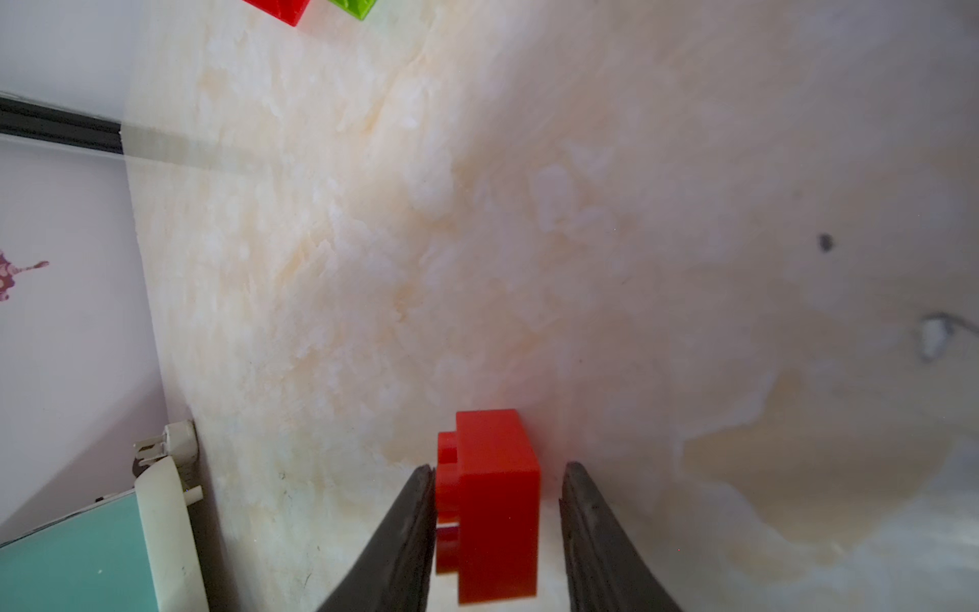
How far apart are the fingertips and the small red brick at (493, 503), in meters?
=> Approx. 0.015 m
